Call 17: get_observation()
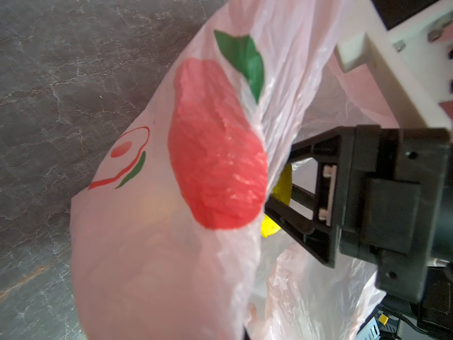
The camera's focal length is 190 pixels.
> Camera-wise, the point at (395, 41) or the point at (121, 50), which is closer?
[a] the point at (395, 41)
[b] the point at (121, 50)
[a]
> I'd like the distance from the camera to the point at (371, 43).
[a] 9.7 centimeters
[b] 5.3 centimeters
[a]
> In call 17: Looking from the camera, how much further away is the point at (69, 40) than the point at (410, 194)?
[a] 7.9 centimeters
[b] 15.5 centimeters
[b]
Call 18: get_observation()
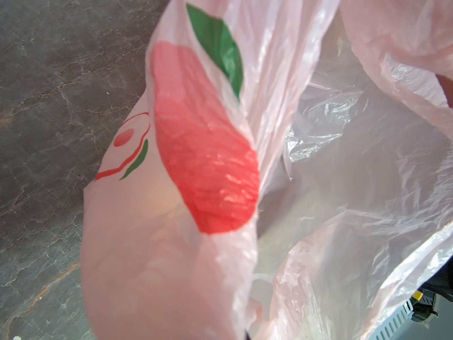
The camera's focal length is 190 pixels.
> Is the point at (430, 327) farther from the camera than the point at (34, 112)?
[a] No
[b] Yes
[b]
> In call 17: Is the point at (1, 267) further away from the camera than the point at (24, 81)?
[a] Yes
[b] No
[b]
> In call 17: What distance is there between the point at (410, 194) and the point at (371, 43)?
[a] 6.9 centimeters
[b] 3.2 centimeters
[a]
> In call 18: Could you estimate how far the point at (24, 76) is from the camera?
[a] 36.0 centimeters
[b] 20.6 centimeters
[b]
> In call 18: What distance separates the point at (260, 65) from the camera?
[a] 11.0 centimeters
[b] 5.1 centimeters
[b]
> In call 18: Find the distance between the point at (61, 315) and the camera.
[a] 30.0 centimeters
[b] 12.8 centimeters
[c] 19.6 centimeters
[c]
